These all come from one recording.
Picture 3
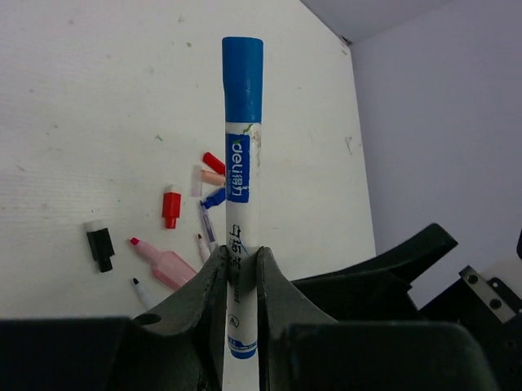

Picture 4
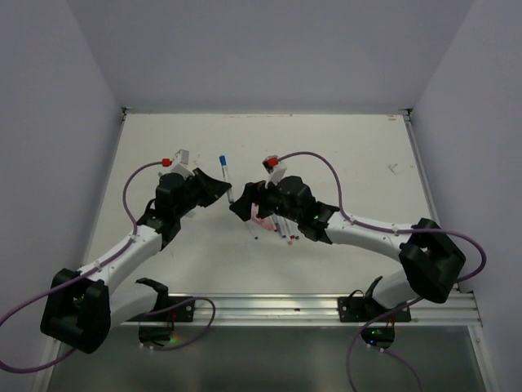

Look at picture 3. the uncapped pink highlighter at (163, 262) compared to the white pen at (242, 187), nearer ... The white pen
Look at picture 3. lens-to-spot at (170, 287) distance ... 29.8 cm
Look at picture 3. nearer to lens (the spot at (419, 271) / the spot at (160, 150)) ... The spot at (419, 271)
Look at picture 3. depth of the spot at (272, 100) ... 48.2 cm
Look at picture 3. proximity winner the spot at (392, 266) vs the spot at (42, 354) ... The spot at (42, 354)
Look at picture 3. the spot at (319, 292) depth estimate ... 20.8 cm
